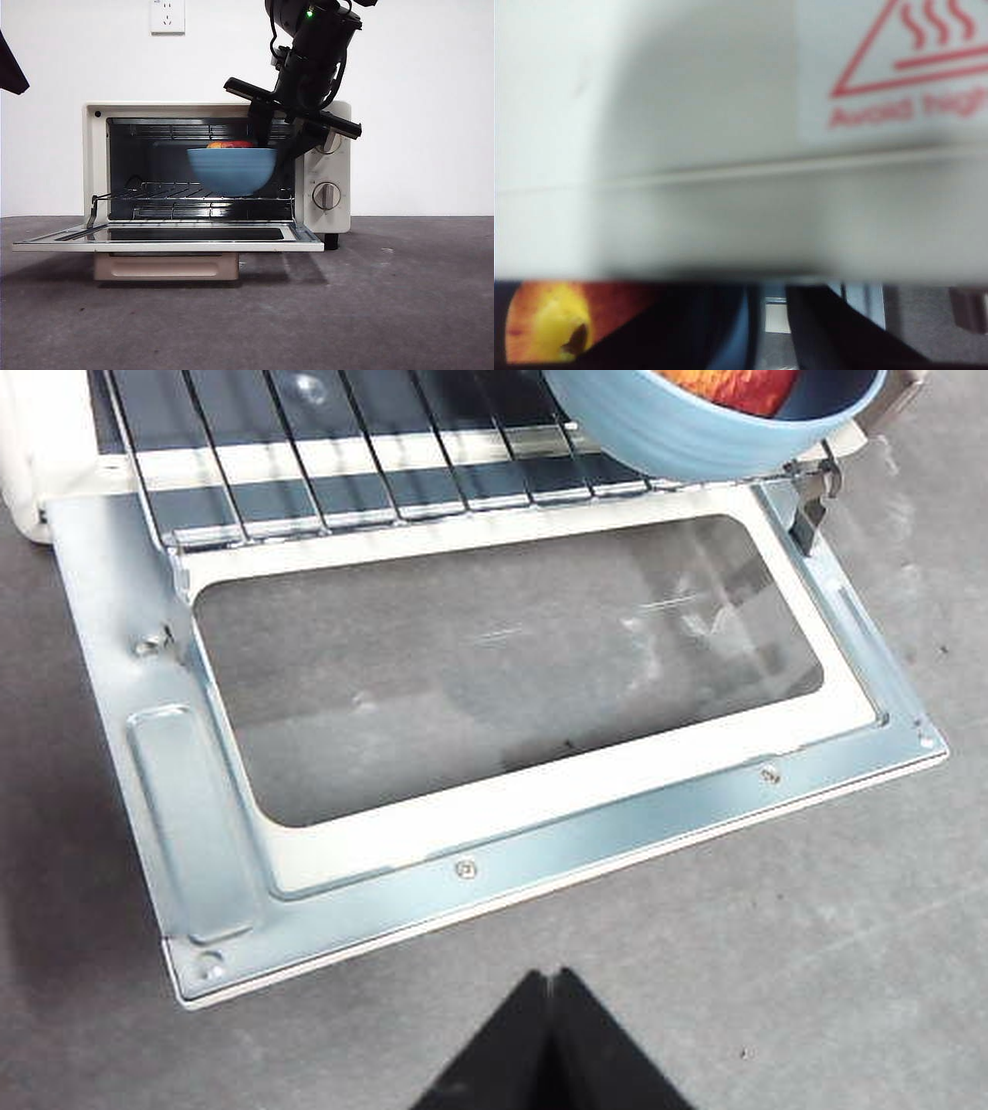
Q: What's the left-right and up-down distance between where the gripper is pointing and the bowl at column 697, row 424? Use cm. No need to be exact.
A: right by 4, up by 8
Q: How far must I push the gripper forward so the fingertips line up with the bowl at column 697, row 424? Use cm. No need to be exact. Just the number.
A: 18
